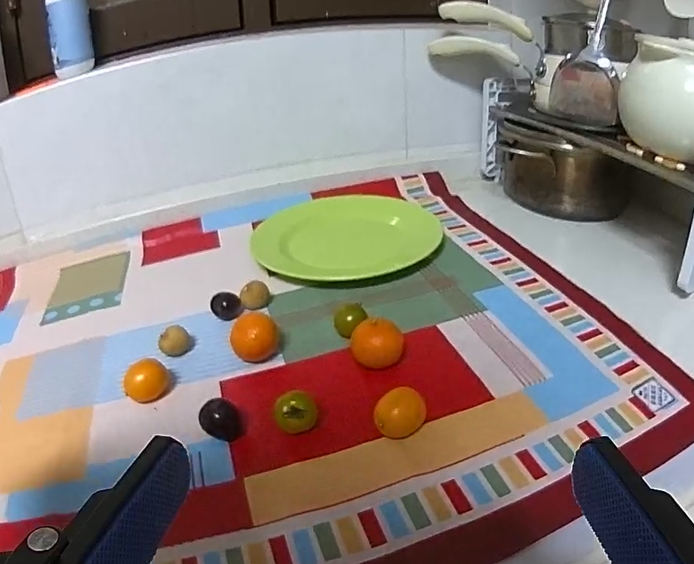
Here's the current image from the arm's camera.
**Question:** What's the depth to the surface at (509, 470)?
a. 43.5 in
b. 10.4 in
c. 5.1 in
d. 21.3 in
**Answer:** b

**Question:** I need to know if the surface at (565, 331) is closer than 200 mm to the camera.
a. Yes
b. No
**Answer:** b

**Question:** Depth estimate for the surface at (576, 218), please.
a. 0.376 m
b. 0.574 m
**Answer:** b

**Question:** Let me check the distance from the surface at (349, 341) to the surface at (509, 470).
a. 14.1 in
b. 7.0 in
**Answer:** b

